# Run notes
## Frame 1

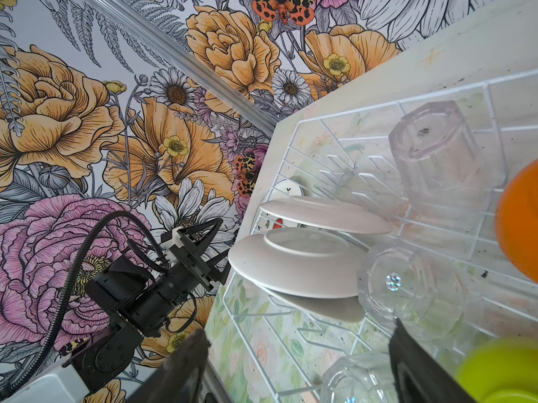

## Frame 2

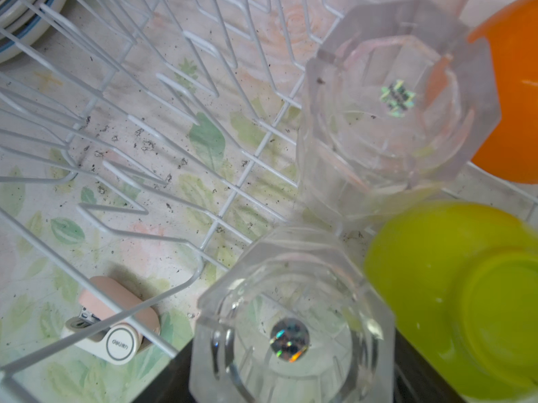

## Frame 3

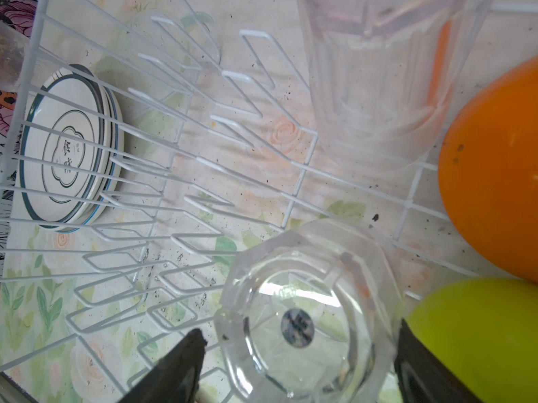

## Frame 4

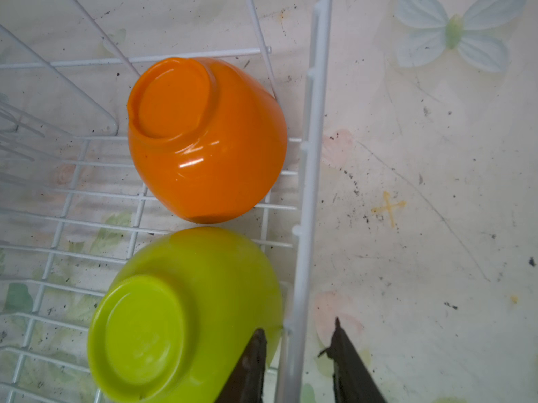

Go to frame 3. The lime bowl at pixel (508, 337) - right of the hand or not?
Yes.
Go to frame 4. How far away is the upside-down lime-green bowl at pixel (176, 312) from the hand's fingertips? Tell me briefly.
I estimate 2.2 in.
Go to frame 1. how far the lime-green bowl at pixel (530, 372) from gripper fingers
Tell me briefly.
About 6.5 in straight-line.
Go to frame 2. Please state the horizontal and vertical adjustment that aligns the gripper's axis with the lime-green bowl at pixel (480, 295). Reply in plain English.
2.8 in to the right and 0.9 in up to line up with the lime-green bowl at pixel (480, 295).
